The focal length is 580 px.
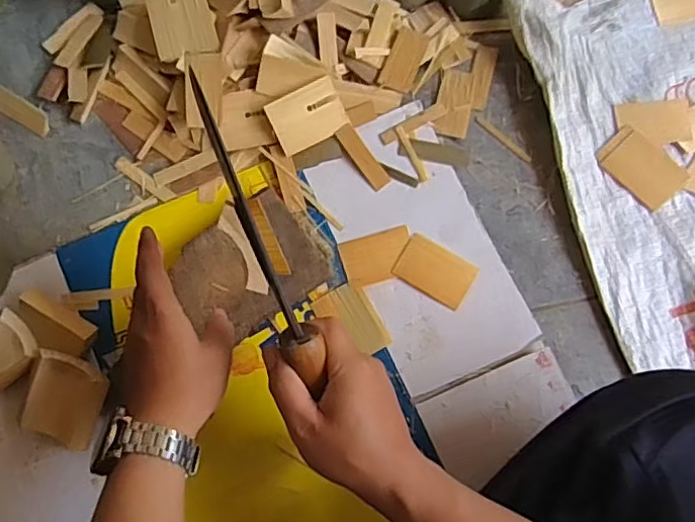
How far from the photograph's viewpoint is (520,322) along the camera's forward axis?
1.858ft

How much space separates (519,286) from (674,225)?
17.4 cm

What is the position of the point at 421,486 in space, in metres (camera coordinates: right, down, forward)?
(0.048, 0.147, 0.371)

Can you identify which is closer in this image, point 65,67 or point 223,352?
point 223,352

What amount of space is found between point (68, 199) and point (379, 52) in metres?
0.350

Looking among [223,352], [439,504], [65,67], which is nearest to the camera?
[439,504]

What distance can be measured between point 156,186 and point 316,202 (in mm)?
163

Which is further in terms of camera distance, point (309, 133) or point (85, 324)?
point (309, 133)

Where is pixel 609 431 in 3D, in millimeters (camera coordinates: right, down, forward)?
(175, 115, 396)

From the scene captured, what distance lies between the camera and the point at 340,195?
0.592 m

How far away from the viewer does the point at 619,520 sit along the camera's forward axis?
0.374 m

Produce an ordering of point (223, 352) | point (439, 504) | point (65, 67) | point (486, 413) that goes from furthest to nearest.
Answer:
1. point (65, 67)
2. point (486, 413)
3. point (223, 352)
4. point (439, 504)

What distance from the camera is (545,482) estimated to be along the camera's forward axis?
1.330ft

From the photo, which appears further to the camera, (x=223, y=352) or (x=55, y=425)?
(x=55, y=425)

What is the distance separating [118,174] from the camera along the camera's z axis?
0.588 m

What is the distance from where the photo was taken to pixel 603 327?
22.83 inches

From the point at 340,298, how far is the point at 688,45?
18.24 inches

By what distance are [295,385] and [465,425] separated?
0.720 ft

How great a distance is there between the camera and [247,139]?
1.946 feet

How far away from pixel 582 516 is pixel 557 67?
43.9 cm

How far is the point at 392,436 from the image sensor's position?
38.7 centimetres

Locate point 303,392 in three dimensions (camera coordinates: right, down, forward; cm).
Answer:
(-3.0, 9.0, 39.0)

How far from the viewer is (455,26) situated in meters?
0.647
